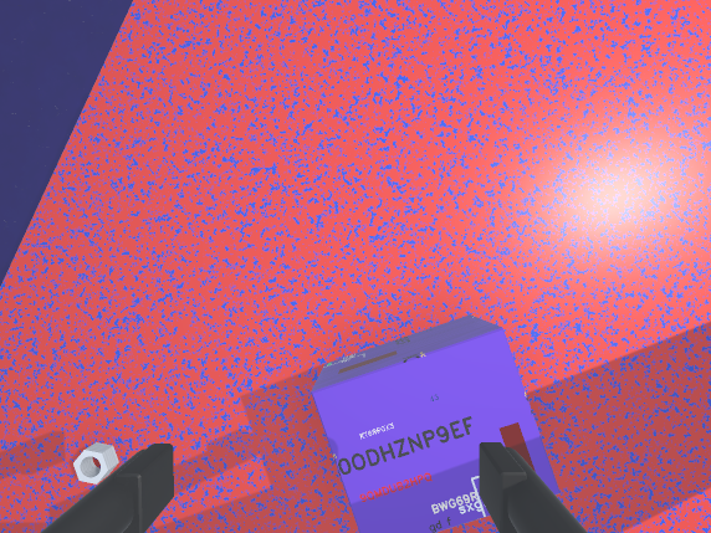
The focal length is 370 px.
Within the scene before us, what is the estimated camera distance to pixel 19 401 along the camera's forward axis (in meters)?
0.234

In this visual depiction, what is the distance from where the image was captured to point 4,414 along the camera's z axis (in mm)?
234

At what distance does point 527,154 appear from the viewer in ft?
0.741

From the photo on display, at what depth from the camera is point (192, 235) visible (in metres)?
0.232

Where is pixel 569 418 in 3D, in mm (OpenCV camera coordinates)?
(129, 92, 221)

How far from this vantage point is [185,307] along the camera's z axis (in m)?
0.231

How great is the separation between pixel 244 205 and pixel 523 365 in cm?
19.7

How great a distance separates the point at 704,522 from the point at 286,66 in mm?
373

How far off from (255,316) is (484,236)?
148 millimetres

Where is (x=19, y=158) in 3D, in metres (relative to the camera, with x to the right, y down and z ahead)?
(-0.840, -0.269, 0.937)

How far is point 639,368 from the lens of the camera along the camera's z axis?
220 mm

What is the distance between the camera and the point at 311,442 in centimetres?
22.7

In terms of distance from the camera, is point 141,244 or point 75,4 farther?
point 75,4

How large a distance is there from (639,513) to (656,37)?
284mm

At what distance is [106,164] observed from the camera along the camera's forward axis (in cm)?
23.6

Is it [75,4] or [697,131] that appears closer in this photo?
[697,131]
